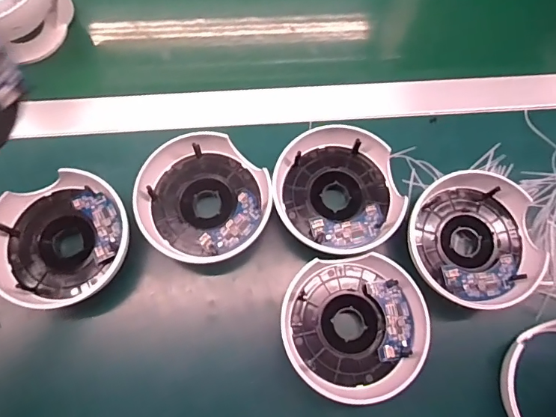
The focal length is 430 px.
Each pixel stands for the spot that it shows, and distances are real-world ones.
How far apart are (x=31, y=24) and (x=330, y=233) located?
0.348m

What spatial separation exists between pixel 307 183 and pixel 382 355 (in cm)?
16.2

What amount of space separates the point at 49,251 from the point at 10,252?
0.032 meters

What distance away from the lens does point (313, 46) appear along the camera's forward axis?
47.6 centimetres

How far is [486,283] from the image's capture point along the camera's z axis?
1.235 ft

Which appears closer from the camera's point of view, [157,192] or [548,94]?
[157,192]

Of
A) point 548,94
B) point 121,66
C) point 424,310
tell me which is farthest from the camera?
point 548,94

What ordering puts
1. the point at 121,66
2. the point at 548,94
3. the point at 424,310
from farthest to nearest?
the point at 548,94
the point at 121,66
the point at 424,310

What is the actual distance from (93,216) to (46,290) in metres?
0.073

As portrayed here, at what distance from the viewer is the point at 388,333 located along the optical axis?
14.25 inches

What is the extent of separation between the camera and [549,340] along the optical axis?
391 mm

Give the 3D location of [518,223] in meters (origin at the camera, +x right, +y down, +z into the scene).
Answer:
(0.219, 0.014, 0.396)

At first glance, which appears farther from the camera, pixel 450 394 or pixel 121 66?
pixel 121 66

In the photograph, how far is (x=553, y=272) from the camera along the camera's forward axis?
0.408 metres

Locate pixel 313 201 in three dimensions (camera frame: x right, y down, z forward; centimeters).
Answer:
(3.3, -0.7, 40.2)

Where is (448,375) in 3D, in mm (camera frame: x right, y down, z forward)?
(148, 145, 377)

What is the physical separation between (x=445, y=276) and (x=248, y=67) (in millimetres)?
297

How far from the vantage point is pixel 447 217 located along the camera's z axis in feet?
1.312

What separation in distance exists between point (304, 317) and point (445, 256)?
13.9cm

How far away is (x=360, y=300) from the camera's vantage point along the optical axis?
375 mm

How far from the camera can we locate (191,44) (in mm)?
471

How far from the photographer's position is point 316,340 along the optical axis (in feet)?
1.190
